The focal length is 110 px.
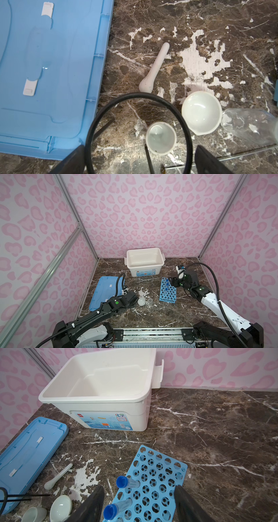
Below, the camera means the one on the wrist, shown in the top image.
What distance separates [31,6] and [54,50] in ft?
0.31

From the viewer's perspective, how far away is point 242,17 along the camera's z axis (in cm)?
22.5

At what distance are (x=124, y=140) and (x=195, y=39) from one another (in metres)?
0.22

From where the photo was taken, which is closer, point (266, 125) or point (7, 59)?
point (266, 125)

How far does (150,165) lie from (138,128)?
0.203 ft

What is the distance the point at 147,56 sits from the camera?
8.47 inches

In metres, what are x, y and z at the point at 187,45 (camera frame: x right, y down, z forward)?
(0.093, -0.076, 0.218)

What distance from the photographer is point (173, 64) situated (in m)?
0.21

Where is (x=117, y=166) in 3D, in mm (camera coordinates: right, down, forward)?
(-37, 127, 195)

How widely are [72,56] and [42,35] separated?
0.225 feet

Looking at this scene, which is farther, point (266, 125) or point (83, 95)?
point (83, 95)

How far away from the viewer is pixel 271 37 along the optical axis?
0.22m

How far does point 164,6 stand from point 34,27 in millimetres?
249

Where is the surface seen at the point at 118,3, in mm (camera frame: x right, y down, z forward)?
(-40, -156, 225)

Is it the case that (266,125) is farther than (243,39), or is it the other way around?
(243,39)

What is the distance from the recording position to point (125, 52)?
21.5cm

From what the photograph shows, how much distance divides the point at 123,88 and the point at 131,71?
0.03m

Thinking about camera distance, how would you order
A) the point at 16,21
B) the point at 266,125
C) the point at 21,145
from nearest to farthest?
the point at 266,125 → the point at 21,145 → the point at 16,21

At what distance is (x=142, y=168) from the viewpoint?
196mm

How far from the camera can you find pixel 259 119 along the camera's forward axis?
15.1 cm

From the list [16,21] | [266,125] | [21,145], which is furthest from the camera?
[16,21]

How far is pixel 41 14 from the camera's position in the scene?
0.21 metres

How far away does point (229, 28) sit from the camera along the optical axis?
22.3cm
